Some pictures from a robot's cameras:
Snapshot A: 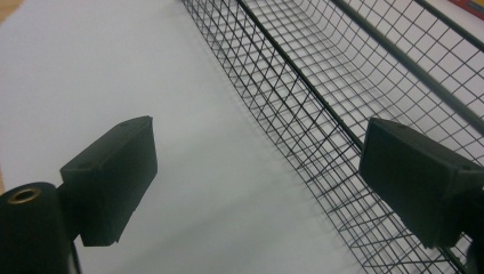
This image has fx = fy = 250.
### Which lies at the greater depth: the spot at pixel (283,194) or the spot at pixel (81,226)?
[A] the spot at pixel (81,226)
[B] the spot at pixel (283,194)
[B]

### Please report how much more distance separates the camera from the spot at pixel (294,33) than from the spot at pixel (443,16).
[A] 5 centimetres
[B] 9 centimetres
[B]

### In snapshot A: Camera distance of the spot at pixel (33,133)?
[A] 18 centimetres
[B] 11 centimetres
[A]

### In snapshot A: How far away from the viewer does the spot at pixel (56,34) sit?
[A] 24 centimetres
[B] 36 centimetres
[A]

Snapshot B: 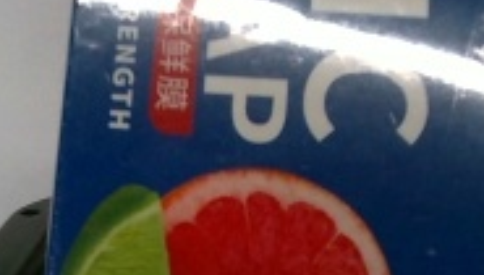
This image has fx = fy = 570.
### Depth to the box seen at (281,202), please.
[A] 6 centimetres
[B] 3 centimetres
[A]

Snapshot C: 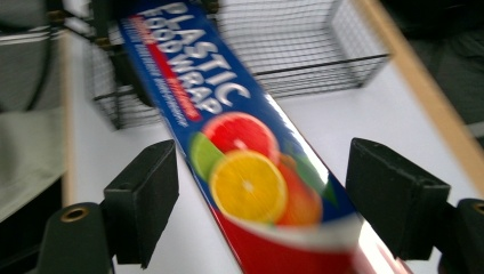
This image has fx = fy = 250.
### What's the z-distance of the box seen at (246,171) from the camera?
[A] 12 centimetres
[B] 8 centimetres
[A]

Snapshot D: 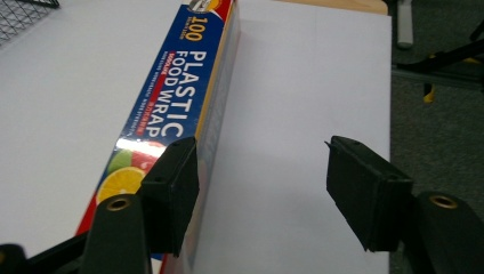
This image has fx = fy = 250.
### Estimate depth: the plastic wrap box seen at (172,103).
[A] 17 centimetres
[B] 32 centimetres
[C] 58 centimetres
[A]

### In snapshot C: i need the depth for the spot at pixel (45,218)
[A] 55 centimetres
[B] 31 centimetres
[B]

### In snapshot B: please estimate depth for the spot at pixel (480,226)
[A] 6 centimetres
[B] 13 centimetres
[A]

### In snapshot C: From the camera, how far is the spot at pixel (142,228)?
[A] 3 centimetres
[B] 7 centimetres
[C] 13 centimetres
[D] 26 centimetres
[B]

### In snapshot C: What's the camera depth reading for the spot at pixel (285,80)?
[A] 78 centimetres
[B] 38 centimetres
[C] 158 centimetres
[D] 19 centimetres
[B]

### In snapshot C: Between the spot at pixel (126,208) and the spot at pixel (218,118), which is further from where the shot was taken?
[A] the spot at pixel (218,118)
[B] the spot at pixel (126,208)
[A]

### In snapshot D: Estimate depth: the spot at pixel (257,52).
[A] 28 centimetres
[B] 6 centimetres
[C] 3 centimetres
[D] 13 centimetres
[A]

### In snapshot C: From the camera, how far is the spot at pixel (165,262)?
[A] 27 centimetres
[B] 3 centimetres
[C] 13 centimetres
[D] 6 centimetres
[A]

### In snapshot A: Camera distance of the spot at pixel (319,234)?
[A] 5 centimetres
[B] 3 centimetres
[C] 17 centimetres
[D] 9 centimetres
[C]

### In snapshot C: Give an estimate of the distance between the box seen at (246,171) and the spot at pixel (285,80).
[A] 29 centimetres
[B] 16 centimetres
[A]

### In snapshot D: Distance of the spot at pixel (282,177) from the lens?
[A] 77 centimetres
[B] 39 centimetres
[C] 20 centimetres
[C]

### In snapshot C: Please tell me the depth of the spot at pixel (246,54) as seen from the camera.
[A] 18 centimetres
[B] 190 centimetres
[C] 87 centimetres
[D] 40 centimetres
[D]

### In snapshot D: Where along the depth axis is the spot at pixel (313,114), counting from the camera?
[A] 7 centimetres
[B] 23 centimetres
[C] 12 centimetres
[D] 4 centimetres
[B]

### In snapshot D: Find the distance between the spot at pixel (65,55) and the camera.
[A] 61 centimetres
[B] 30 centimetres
[B]

